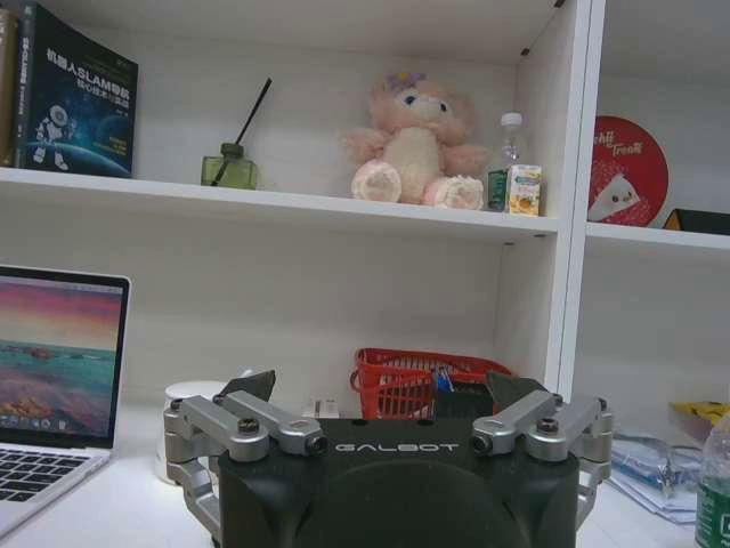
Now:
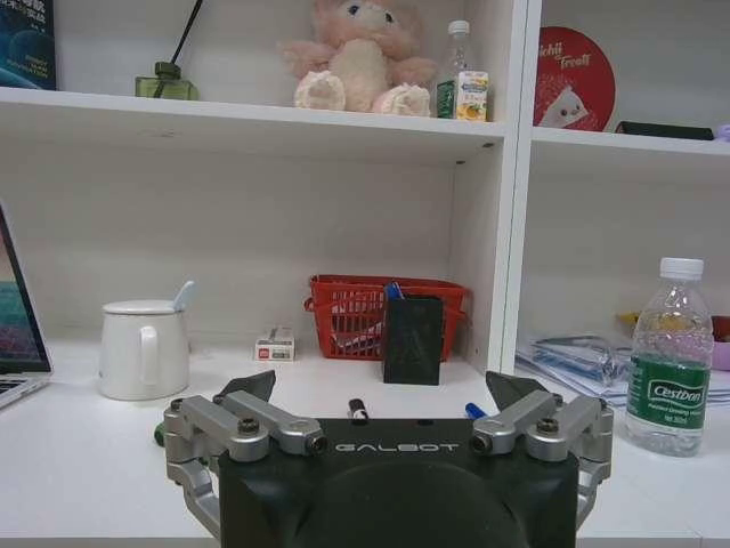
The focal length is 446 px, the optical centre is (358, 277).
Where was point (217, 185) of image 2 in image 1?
[270, 256]
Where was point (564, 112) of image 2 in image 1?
[615, 198]
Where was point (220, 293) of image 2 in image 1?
[267, 361]
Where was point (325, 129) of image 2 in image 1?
[381, 218]
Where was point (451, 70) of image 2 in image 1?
[503, 158]
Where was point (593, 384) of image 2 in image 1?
[652, 493]
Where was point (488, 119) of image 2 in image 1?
[541, 211]
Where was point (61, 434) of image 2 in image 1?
[122, 527]
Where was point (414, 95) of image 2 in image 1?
[468, 186]
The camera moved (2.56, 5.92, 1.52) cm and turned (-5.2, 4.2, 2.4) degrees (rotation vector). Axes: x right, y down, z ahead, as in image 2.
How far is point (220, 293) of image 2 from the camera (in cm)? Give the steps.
Match in image 1: (267, 361)
Lens distortion: small
With the camera's turn undone = (267, 361) rotated by (5.2, -4.2, -2.4) degrees = (237, 325)
Parallax in y = 325 − 293 = 32 px
Pixels from centre = 325 − 277 = 48 px
Depth = (focal length × move down − pixels from centre × move ahead) / parallax = (446 × 5.92 − 48 × 1.52) / 32 = (2640.32 − 72.96) / 32 = 2567.36 / 32 = 80.2 cm
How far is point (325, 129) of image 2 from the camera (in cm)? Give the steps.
Match in image 1: (381, 218)
Lens distortion: small
With the camera's turn undone = (381, 218) rotated by (5.2, -4.2, -2.4) degrees = (345, 176)
Parallax in y = 176 − 129 = 47 px
Pixels from centre = 176 − 277 = -101 px
Depth = (focal length × move down − pixels from centre × move ahead) / parallax = (446 × 5.92 − (-101) × 1.52) / 47 = (2640.32 − (-153.52)) / 47 = 2793.84 / 47 = 59.4 cm
